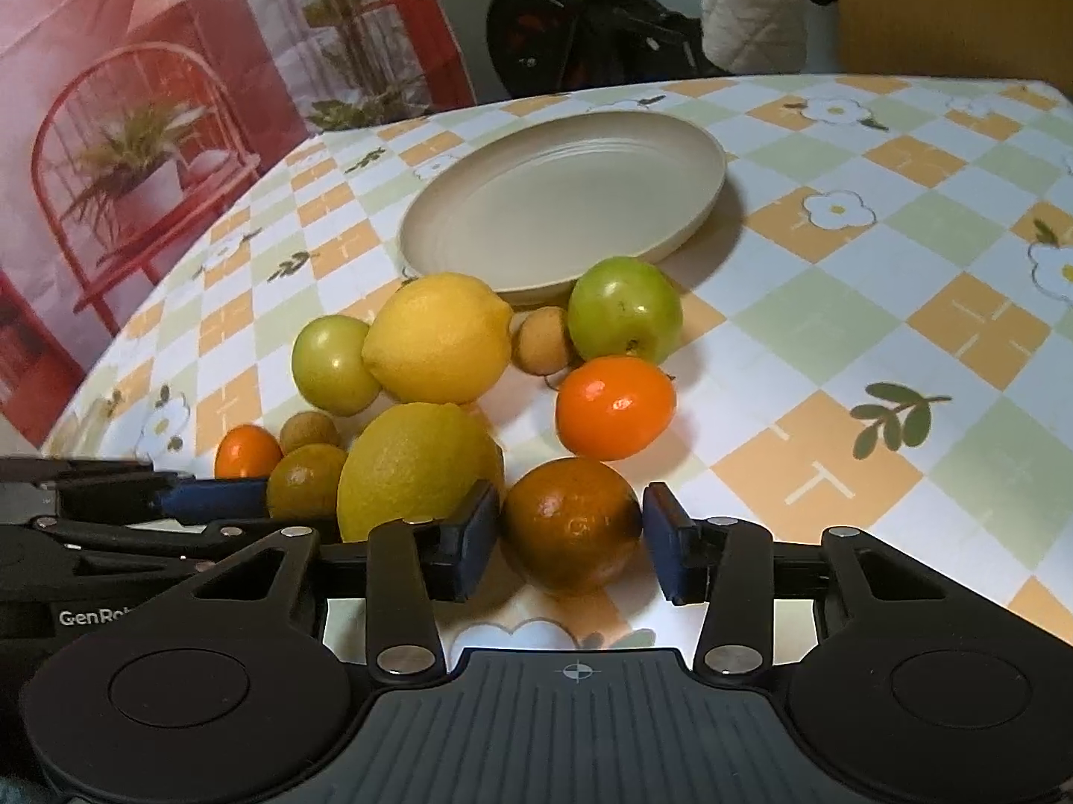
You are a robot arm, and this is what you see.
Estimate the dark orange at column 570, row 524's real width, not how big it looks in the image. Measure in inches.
The dark orange at column 570, row 524 has a width of 1.5 inches.
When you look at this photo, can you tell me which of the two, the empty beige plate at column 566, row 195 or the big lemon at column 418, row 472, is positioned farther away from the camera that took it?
Depth comparison of the empty beige plate at column 566, row 195 and the big lemon at column 418, row 472: the farther is the empty beige plate.
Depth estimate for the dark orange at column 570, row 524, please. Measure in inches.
From the lens, the dark orange at column 570, row 524 is about 5.6 inches away.
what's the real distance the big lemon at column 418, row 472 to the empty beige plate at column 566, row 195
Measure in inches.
As the crow flies, the big lemon at column 418, row 472 to the empty beige plate at column 566, row 195 is 9.0 inches.
